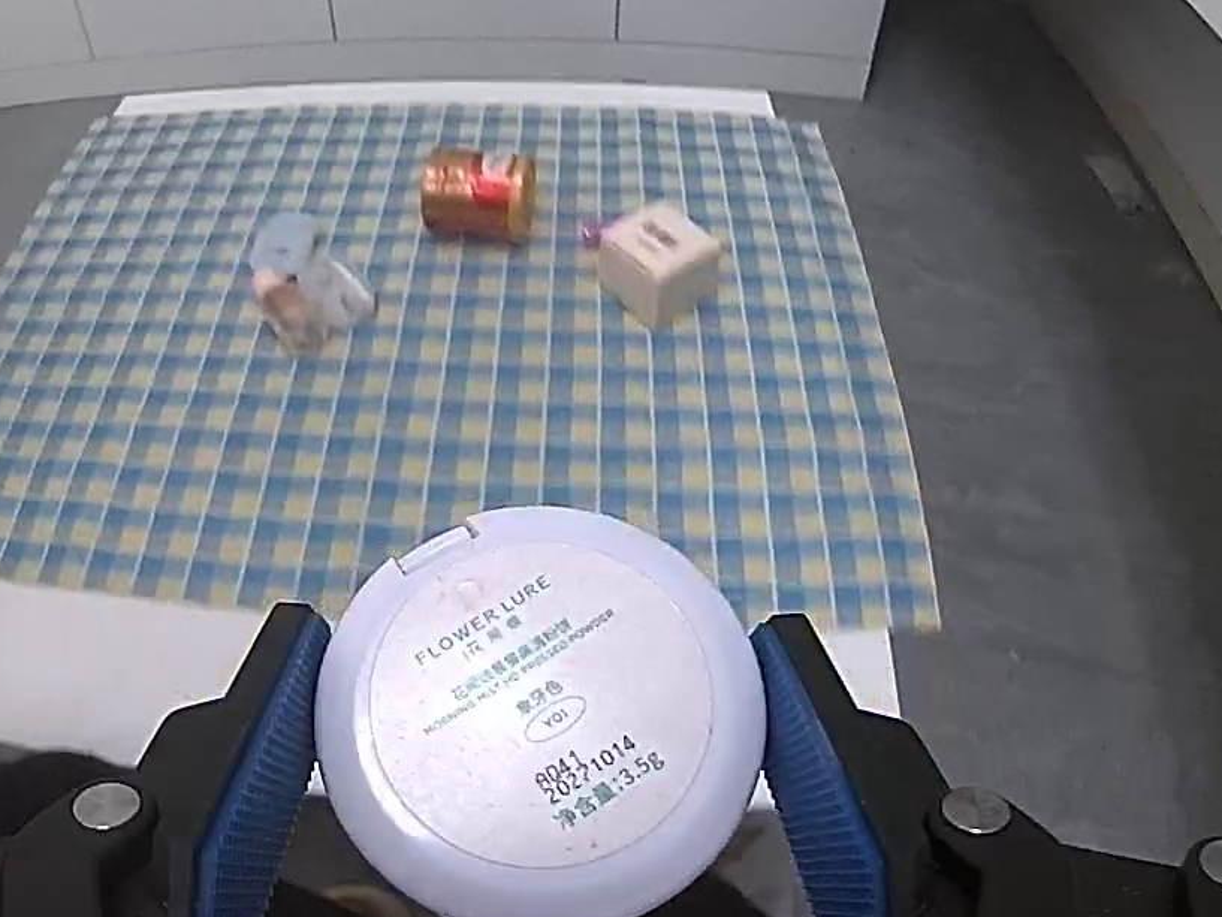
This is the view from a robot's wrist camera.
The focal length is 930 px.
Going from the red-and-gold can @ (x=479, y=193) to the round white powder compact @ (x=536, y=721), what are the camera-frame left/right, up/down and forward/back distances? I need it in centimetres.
Right: 3.1 cm; down: 16.2 cm; back: 45.3 cm.

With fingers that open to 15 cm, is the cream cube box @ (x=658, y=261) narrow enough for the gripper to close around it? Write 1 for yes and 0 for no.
1

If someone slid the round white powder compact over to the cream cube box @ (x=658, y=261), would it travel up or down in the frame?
Up.

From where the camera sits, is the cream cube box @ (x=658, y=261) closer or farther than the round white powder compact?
Farther.

